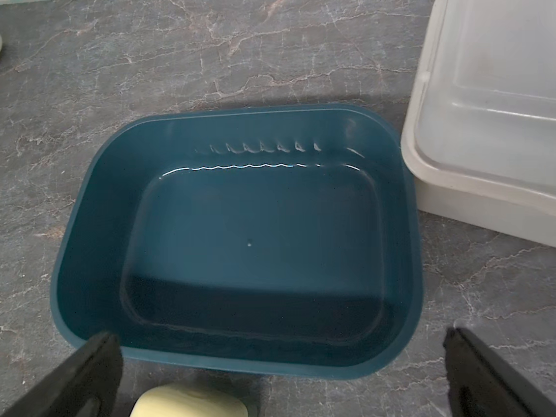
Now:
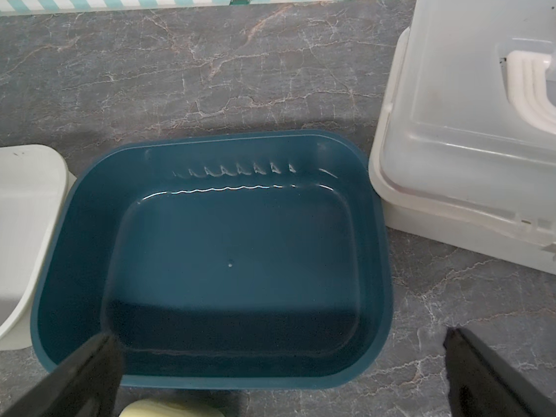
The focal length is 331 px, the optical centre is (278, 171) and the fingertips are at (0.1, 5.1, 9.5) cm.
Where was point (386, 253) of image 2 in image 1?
[418, 238]
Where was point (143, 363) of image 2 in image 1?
[162, 338]
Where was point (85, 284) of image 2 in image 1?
[105, 258]
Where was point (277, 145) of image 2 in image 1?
[302, 120]
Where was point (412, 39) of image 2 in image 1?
out of view
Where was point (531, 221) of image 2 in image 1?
out of view
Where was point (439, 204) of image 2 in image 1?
[483, 182]
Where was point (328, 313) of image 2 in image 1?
[352, 300]
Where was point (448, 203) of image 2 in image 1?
[495, 181]
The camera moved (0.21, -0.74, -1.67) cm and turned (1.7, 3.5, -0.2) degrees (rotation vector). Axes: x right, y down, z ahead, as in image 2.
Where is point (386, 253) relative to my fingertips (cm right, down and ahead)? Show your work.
Same point in image 1: (418, 238)
Lens distortion: small
Corrected for the turn = (418, 238) rotated by (-1.7, -3.5, 0.2) degrees = (395, 247)
Shift in x = 395 - 386 = 9 px, too small to triangulate
Depth by eye ≈ 21.4 cm
Right of the camera ≈ 7.0 cm
Down from the camera ≈ 5.0 cm
From the fingertips = (right, down, depth) - fingertips = (7.0, 5.0, 21.4) - (0.1, 5.1, 9.5) = (6.9, -0.1, 11.9) cm
Is that point where the fingertips would close? no
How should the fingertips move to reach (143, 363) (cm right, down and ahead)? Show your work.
Same point in image 1: (162, 338)
Lens distortion: small
Corrected for the turn = (162, 338) rotated by (-1.7, -3.5, 0.2) degrees = (136, 354)
Shift in y = 354 - 363 = -9 px, too small to triangulate
Depth by eye ≈ 25.2 cm
Right of the camera ≈ -10.3 cm
Down from the camera ≈ 13.7 cm
From the fingertips = (right, down, depth) - fingertips = (-10.3, 13.7, 25.2) - (0.1, 5.1, 9.5) = (-10.4, 8.6, 15.7) cm
Is that point where the fingertips would close? no
